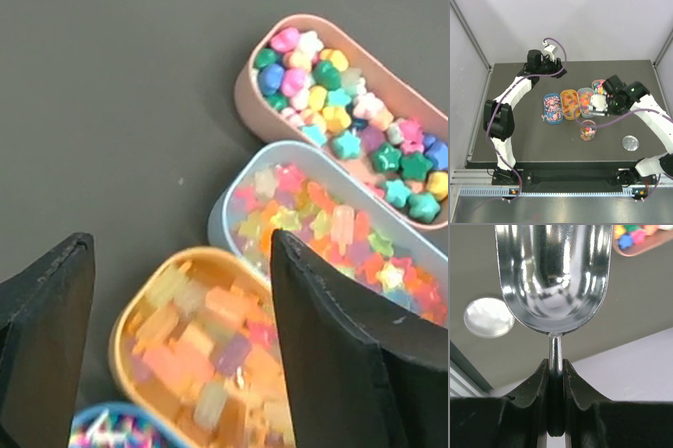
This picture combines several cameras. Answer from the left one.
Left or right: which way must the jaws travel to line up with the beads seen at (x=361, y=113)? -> right
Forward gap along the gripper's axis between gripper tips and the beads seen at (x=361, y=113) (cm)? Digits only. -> 22.8
